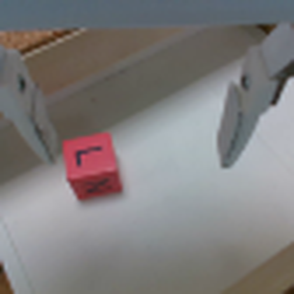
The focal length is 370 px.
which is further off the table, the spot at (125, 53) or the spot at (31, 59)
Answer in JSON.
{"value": "spot at (31, 59)"}

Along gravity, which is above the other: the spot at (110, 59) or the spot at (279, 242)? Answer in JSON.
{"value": "spot at (110, 59)"}

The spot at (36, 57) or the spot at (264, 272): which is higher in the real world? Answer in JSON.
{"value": "spot at (36, 57)"}

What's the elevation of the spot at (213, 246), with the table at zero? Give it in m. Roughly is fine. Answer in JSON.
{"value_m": 0.00}

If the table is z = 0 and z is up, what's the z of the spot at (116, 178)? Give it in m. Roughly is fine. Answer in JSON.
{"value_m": 0.02}

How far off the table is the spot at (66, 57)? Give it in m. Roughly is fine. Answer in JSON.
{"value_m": 0.09}

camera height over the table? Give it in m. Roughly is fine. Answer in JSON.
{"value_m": 0.26}

